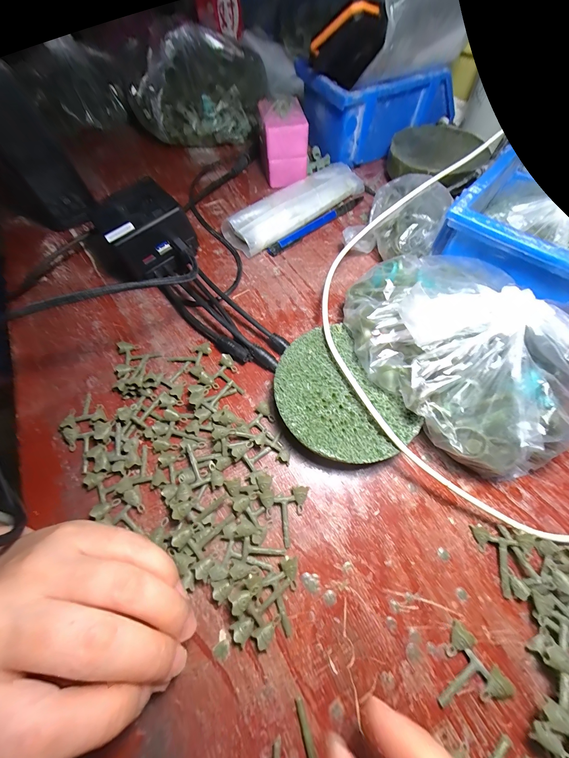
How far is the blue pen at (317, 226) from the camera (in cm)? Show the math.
Opposite edges: (268, 253), (362, 197)
Actual size across the line of sight: about 12.5 cm
Size in pixels = sqrt((362 - 268)^2 + (253 - 197)^2) = 109 px
Focal length: about 270 px
Distance from the camera = focal length * actual size / size in pixels = 270 * 12.5 / 109 = 31.0 cm
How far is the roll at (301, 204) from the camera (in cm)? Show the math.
Opposite edges: (230, 243), (354, 172)
Actual size across the line of sight: about 16.3 cm
Size in pixels = sqrt((354 - 230)^2 + (243 - 172)^2) = 143 px
Distance from the camera = focal length * actual size / size in pixels = 270 * 16.3 / 143 = 30.8 cm
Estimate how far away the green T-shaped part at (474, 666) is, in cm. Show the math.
Opposite edges: (454, 620), (454, 696)
Actual size across the line of sight: about 4.1 cm
Size in pixels = 696 - 620 = 76 px
Distance from the camera = focal length * actual size / size in pixels = 270 * 4.1 / 76 = 14.6 cm
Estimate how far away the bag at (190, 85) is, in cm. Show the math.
Opposite edges: (129, 90), (268, 90)
Actual size across the line of sight: about 18.4 cm
Size in pixels = 268 - 129 = 139 px
Distance from the camera = focal length * actual size / size in pixels = 270 * 18.4 / 139 = 35.7 cm
